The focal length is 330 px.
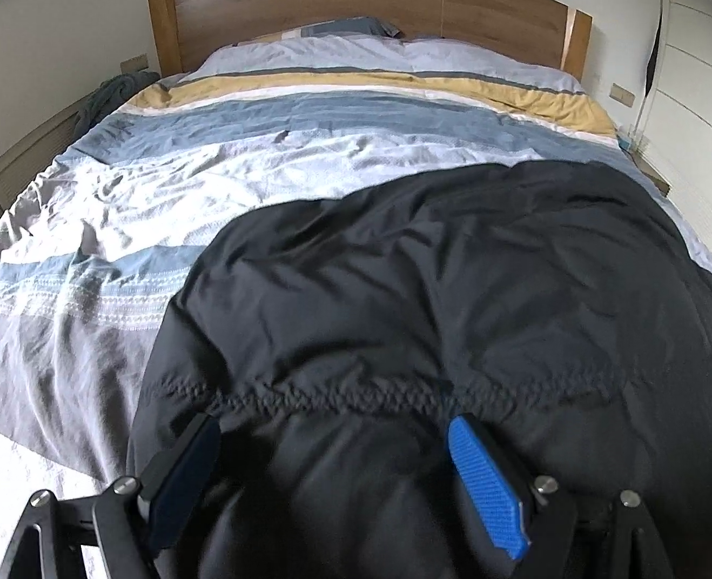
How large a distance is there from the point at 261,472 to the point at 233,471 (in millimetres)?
11

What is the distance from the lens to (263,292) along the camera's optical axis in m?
0.164

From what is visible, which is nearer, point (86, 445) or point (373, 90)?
point (86, 445)

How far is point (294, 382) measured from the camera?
0.426 feet

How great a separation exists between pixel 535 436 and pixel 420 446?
45 mm

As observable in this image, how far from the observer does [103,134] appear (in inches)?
23.97

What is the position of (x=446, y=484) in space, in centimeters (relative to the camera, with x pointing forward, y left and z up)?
(10.0, -3.3, -6.8)

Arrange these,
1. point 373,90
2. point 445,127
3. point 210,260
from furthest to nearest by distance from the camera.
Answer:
1. point 373,90
2. point 445,127
3. point 210,260

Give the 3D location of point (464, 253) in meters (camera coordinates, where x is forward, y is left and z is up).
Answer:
(0.156, -0.053, 0.018)

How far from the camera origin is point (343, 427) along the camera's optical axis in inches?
4.58

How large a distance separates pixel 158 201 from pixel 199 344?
1.206ft

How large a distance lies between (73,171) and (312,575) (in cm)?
81.5

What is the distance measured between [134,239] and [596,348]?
1.497ft

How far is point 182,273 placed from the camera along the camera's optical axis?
303 millimetres

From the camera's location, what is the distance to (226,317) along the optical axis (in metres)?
0.158

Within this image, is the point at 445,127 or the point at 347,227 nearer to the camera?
the point at 347,227

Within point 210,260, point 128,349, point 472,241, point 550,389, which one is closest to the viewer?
point 550,389

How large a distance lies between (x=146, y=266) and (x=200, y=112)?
1.963ft

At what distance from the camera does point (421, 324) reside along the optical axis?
0.143 meters

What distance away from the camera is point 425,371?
130mm

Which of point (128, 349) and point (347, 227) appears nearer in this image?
point (347, 227)

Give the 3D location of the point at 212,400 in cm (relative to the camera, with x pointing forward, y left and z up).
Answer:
(12.5, 6.1, -4.6)

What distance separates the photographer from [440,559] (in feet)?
0.261
